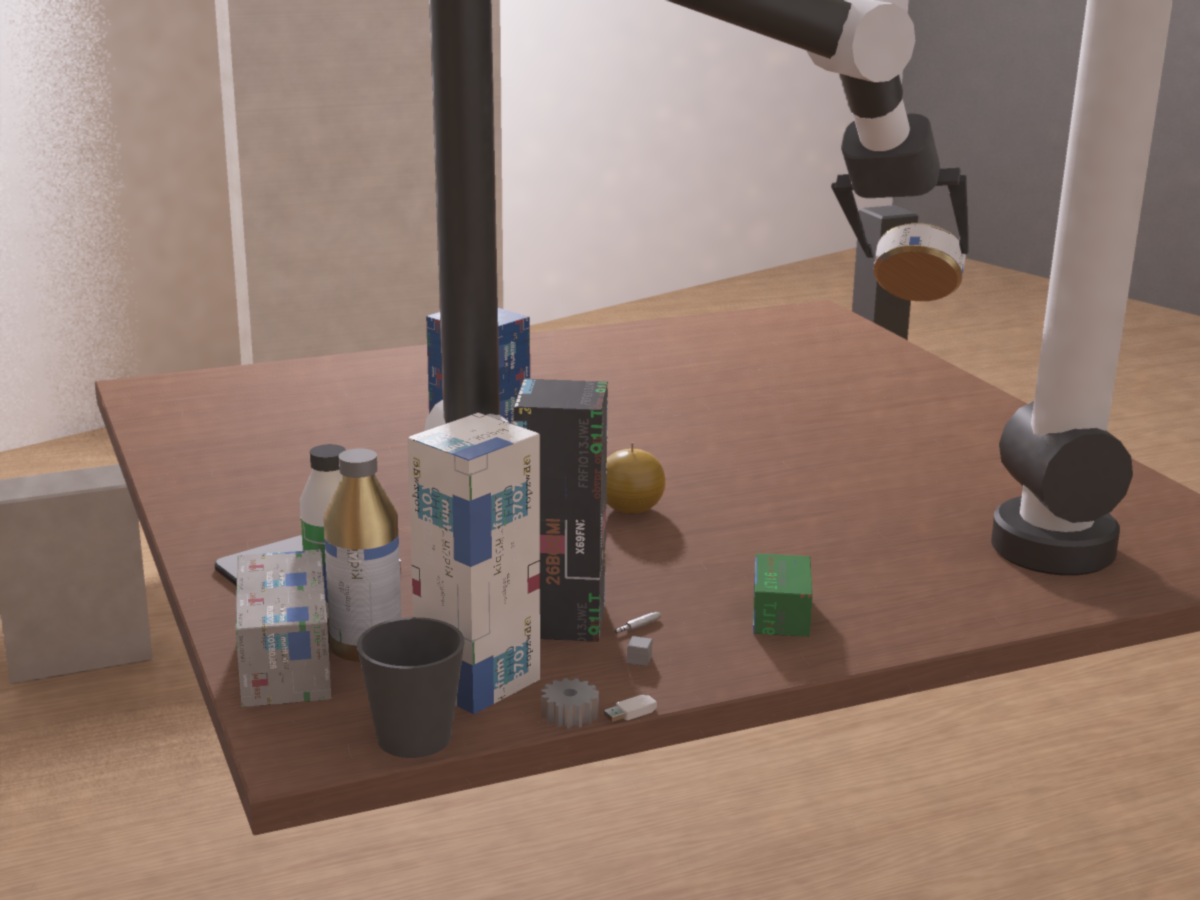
Prompt: What's the depth of the block at <639, 651> in this frame, in feet? A rough figure will do.
Response: 4 ft.

Prompt: Tell me the distance between the camera and the bottle at <360, 554>. Give it in feet. A rough figure will do.
Response: 4 ft.

Prompt: So how far away from us is the box at <479, 549> in this picture, in feet? A rough figure will do.
Response: 4 ft.

Prompt: Are the camera and point <429, 387> separated by more than 10 ft? Answer yes or no.
Response: No.

